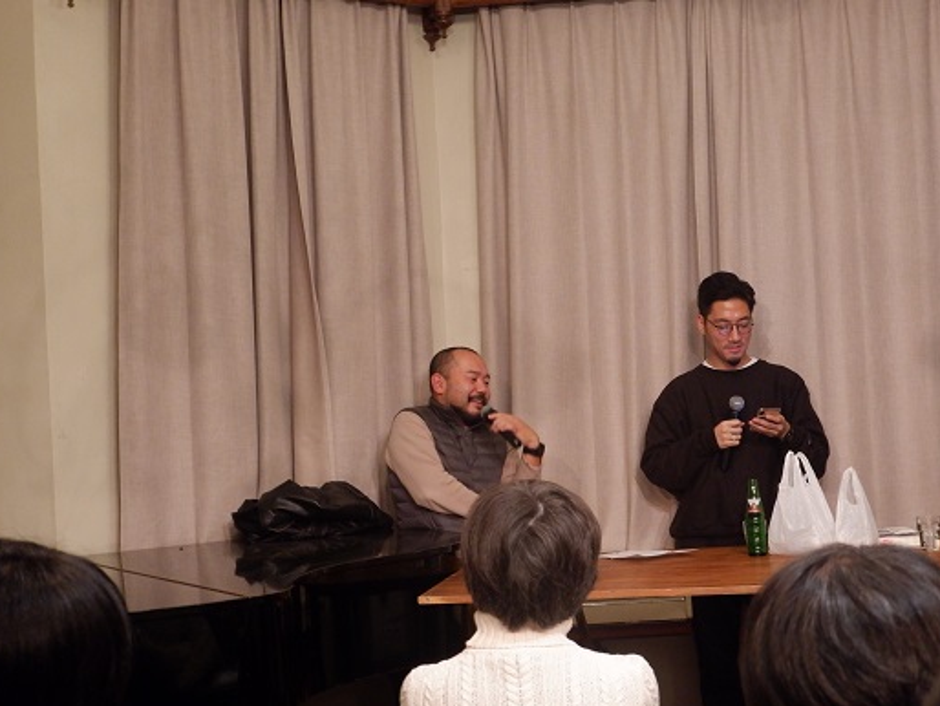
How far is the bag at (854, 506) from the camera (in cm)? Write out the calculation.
Opposite edges: (851, 467), (858, 545)
True span ≈ 24.3 cm
Span in the image = √((858 − 851)² + (545 − 467)²) = 78 px
Focal length ≈ 1360 px
Depth = focal length × true span / span in the image = 1360 × 24.3 / 78 = 423.7 cm
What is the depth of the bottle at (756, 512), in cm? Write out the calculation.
Opposite edges: (752, 478), (757, 556)
True span ≈ 24.0 cm
Span in the image = √((757 − 752)² + (556 − 478)²) = 78 px
Depth = focal length × true span / span in the image = 1360 × 24.0 / 78 = 418.5 cm
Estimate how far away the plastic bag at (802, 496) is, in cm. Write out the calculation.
Opposite edges: (799, 452), (799, 553)
True span ≈ 31.2 cm
Span in the image = 553 − 452 = 101 px
Depth = focal length × true span / span in the image = 1360 × 31.2 / 101 = 420.1 cm
